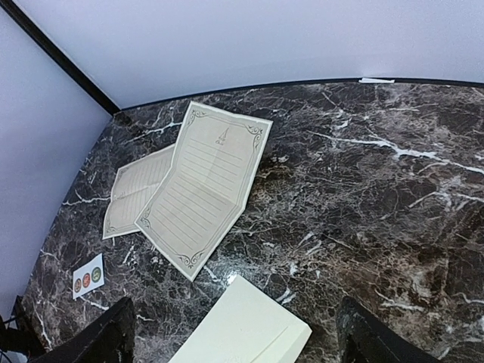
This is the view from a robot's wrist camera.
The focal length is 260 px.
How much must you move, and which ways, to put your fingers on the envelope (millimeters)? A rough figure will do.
right by 13 mm, down by 188 mm, forward by 111 mm
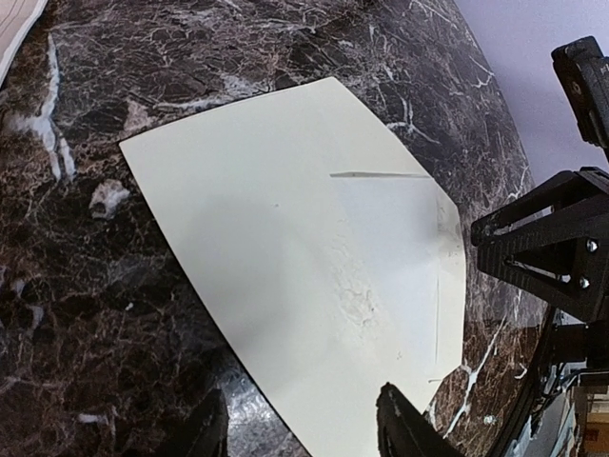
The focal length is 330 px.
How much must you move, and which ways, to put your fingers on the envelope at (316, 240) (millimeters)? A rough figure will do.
right by 7 mm, up by 19 mm, forward by 78 mm
